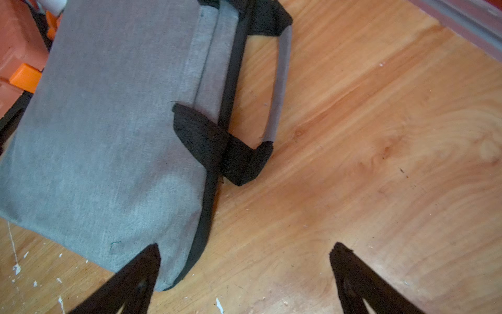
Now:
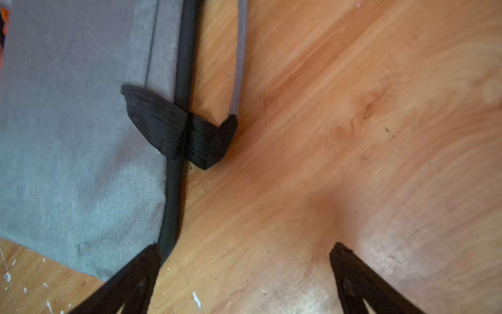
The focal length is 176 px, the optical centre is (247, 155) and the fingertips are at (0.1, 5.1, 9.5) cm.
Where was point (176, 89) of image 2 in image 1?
[221, 113]
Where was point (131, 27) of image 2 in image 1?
[186, 55]
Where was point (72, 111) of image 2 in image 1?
[119, 118]
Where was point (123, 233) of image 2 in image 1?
[157, 236]
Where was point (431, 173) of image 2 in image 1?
[437, 211]
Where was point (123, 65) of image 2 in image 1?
[174, 86]
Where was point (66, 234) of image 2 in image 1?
[100, 231]
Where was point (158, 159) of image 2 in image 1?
[199, 172]
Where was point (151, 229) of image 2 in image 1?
[186, 235]
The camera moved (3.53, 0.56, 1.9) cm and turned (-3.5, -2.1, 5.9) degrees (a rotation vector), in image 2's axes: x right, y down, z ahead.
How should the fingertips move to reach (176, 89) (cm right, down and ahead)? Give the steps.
Match in image 1: (221, 113)
Lens distortion: small
Without the rotation = (221, 113) rotated by (3.5, 2.1, -5.9) degrees = (222, 104)
Parallax in x = 222 - 176 = 46 px
Pixels from centre = 222 - 247 = -25 px
Depth = (focal length · move right - pixels from centre · move ahead) / parallax = (176 · 3.53 - (-25) · 1.9) / 46 = (621.28 - (-47.5)) / 46 = 668.78 / 46 = 14.5 cm
Right of the camera ≈ -5.9 cm
Down from the camera ≈ -5.0 cm
From the fingertips = (right, down, depth) - fingertips = (-5.9, -5.0, 14.5) - (0.1, 5.1, 9.5) = (-6.0, -10.1, 5.0) cm
Is that point where the fingertips would close? no
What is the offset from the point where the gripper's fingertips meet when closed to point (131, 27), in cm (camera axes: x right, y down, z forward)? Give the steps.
Match in image 1: (186, 55)
Lens distortion: small
Without the rotation = (186, 55) rotated by (3.5, 2.1, -5.9) degrees = (180, 48)
Parallax in x = 180 - 131 = 49 px
Pixels from centre = 180 - 247 = -67 px
Depth = (focal length · move right - pixels from centre · move ahead) / parallax = (176 · 3.53 - (-67) · 1.9) / 49 = (621.28 - (-127.3)) / 49 = 748.58 / 49 = 15.3 cm
Right of the camera ≈ -10.1 cm
Down from the camera ≈ -10.4 cm
From the fingertips = (right, down, depth) - fingertips = (-10.1, -10.4, 15.3) - (0.1, 5.1, 9.5) = (-10.2, -15.5, 5.8) cm
Is that point where the fingertips would close? no
